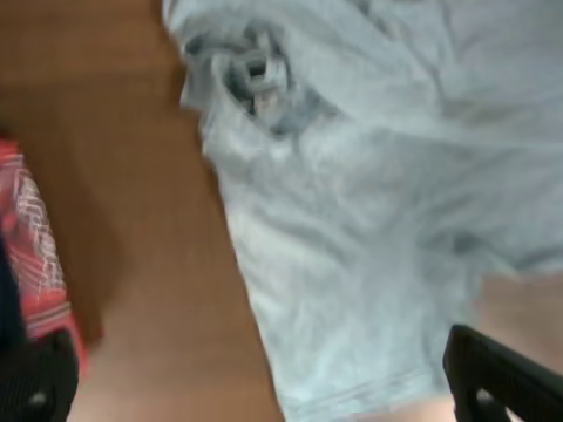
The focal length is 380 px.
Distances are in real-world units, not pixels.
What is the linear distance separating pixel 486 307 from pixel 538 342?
0.060m

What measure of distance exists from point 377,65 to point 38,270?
0.315 metres

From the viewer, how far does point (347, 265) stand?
330mm

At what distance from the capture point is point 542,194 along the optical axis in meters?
0.334

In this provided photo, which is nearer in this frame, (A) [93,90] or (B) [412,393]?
(A) [93,90]

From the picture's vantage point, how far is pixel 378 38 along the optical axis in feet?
1.024

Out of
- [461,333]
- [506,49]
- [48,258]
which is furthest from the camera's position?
[506,49]

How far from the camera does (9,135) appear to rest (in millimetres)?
301

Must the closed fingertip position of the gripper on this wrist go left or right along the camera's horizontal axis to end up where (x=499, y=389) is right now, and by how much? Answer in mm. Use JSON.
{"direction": "right", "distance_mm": 48}

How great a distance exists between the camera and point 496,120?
32.5 cm

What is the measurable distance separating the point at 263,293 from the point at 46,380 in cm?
25.3

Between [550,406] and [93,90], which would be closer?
[550,406]

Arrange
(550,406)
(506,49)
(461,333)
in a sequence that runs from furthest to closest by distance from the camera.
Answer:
(506,49) > (461,333) > (550,406)

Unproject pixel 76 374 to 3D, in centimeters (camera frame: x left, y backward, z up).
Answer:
(5.3, -9.6, -4.3)

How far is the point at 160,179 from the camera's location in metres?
0.313

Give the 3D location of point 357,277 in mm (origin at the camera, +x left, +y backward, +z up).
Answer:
(-65, -332, -57)

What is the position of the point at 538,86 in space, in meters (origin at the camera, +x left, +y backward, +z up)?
(-0.214, -0.324, 0.104)

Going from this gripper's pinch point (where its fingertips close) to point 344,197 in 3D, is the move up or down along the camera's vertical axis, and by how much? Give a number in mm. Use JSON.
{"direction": "up", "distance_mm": 45}

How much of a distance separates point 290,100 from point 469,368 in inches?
10.32

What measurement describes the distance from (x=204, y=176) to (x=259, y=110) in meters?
0.071

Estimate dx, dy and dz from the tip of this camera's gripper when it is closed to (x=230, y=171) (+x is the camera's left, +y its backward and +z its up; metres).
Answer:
(0.037, -0.221, 0.067)

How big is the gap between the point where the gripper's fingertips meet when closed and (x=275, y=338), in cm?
25.0

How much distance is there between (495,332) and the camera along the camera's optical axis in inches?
13.54

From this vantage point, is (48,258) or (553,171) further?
(553,171)

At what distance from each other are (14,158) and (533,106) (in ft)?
1.383

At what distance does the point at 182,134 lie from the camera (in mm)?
311

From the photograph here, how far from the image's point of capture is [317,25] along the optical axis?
1.012 feet
